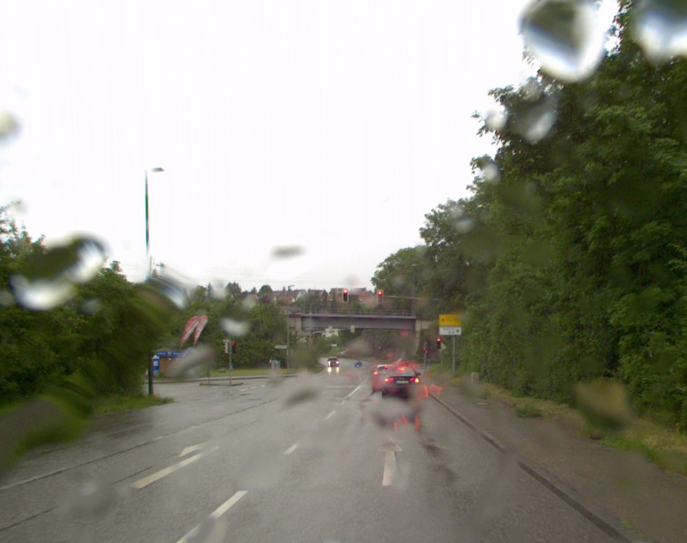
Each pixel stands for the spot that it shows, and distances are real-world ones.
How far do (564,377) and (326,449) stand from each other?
844 cm

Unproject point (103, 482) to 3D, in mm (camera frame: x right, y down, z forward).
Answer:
(-3214, 2808, 7472)

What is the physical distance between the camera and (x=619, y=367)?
479 inches

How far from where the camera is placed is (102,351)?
73.3ft

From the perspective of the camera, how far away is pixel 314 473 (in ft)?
25.3

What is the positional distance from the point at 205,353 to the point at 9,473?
72502 mm

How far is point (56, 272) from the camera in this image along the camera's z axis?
65.1 ft

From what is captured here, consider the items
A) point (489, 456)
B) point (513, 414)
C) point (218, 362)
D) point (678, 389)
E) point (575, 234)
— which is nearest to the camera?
point (489, 456)

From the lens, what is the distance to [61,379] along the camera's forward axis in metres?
19.3

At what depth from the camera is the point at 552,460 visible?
313 inches

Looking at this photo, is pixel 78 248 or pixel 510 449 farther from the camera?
pixel 78 248

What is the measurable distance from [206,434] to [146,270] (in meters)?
14.3

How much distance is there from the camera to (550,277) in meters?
18.8

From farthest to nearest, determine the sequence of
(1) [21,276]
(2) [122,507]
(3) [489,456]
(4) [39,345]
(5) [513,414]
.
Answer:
(1) [21,276] > (4) [39,345] > (5) [513,414] > (3) [489,456] > (2) [122,507]

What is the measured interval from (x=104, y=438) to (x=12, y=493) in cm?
525

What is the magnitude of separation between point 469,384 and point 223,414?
54.2 feet

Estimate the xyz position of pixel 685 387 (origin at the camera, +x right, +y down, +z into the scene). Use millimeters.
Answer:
(5920, 1950, 9117)

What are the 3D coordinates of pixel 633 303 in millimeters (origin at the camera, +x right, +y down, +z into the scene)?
(6259, 677, 11719)

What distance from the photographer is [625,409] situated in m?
11.8

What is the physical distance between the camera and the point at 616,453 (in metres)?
8.94

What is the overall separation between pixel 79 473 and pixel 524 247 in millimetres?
21818

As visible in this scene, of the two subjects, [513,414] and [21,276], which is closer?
[513,414]

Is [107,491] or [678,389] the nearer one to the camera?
[107,491]
